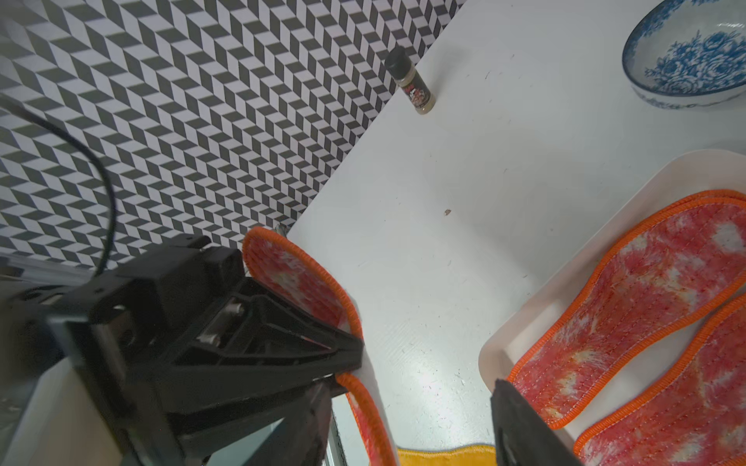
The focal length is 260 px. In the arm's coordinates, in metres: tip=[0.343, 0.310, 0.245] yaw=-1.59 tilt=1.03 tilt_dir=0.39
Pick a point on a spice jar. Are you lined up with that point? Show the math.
Spice jar: pixel (400, 66)
Where the gripper would land if lowered vertically: (517, 383)
Error right in the picture ≈ -0.075 m
Error up in the picture ≈ 0.421 m
Picture right, in the arm's axes = (cos(yaw), sin(yaw)) = (cos(-1.59), sin(-1.59)) = (-0.019, -1.000)
Picture up, in the arm's axes = (-sin(yaw), cos(yaw)) = (1.000, -0.019)
Move = error right × picture right + error up × picture up = -0.075 × (-0.019, -1.000) + 0.421 × (1.000, -0.019) = (0.422, 0.067) m
New position = tip + move = (0.343, 0.310) + (0.422, 0.067) = (0.765, 0.377) m
Distance to move = √(0.422² + 0.067²) = 0.427 m
Lined up (within 0.02 m)? 0.427 ≥ 0.02, so no
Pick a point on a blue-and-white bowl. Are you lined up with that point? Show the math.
Blue-and-white bowl: pixel (685, 47)
Where the gripper would land if lowered vertically: (517, 383)
Error right in the picture ≈ 0.219 m
Error up in the picture ≈ 0.290 m
Picture right, in the arm's axes = (cos(yaw), sin(yaw)) = (cos(-1.59), sin(-1.59)) = (-0.019, -1.000)
Picture up, in the arm's axes = (-sin(yaw), cos(yaw)) = (1.000, -0.019)
Move = error right × picture right + error up × picture up = 0.219 × (-0.019, -1.000) + 0.290 × (1.000, -0.019) = (0.286, -0.225) m
New position = tip + move = (0.343, 0.310) + (0.286, -0.225) = (0.629, 0.085) m
Distance to move = √(0.286² + (-0.225)²) = 0.364 m
Lined up (within 0.02 m)? 0.364 ≥ 0.02, so no
